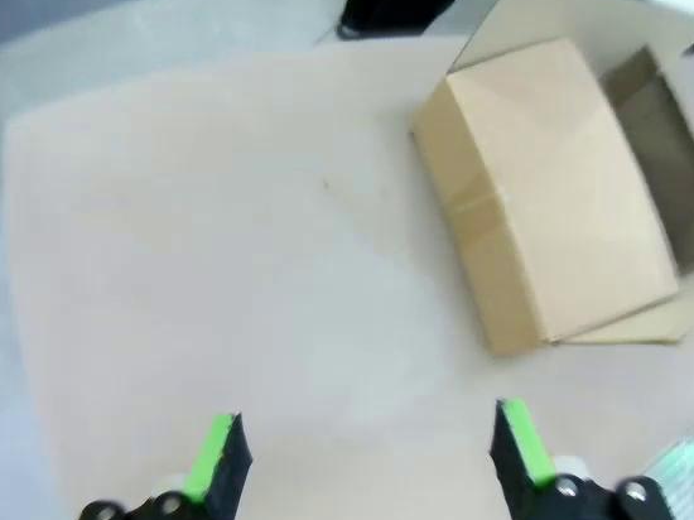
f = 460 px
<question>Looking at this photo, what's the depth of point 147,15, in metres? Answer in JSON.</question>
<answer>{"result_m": 1.364}</answer>
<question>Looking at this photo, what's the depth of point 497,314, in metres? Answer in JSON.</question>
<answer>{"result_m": 0.405}</answer>
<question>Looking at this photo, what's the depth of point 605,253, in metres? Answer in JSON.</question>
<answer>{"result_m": 0.330}</answer>
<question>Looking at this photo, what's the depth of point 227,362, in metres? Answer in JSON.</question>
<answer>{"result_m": 0.378}</answer>
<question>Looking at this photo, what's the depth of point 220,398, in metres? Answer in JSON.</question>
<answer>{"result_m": 0.369}</answer>
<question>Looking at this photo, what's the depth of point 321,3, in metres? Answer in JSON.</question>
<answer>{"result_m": 1.520}</answer>
